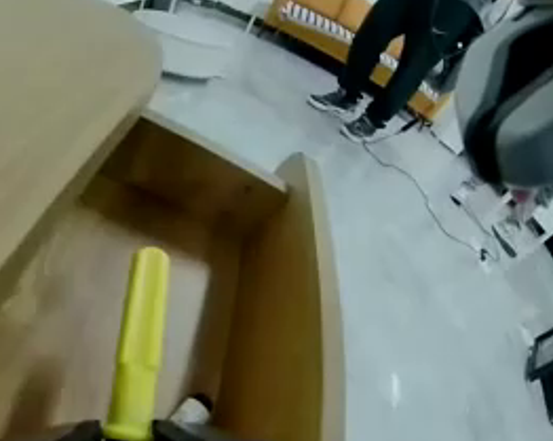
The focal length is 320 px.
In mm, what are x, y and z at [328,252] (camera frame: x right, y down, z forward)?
(31, 18, 202)

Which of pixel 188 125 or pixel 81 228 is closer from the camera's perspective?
pixel 81 228

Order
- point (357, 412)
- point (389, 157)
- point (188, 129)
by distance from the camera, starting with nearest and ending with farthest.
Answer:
point (188, 129) < point (357, 412) < point (389, 157)

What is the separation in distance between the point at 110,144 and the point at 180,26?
4.459ft

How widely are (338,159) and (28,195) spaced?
1570 millimetres

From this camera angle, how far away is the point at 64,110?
107 mm

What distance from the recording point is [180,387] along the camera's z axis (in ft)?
0.548

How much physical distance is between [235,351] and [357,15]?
11.256 feet

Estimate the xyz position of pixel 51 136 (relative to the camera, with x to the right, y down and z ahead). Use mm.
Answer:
(-75, -34, 93)

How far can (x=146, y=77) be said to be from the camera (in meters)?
0.162

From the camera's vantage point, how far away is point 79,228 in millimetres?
190

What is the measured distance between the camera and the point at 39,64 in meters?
0.124

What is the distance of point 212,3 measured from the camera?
120.09 inches

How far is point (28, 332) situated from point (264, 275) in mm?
157

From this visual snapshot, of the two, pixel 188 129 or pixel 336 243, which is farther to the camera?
pixel 336 243

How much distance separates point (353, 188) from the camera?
4.692 feet

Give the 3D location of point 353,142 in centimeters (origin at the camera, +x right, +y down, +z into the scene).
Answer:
(42.8, -42.2, 188.0)

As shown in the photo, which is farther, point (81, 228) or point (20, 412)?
point (81, 228)

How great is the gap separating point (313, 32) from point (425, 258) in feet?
7.288

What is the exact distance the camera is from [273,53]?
2.586 m

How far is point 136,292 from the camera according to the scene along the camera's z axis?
0.364ft

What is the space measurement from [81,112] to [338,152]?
1.597 m

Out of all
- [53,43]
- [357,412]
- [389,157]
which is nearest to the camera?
[53,43]
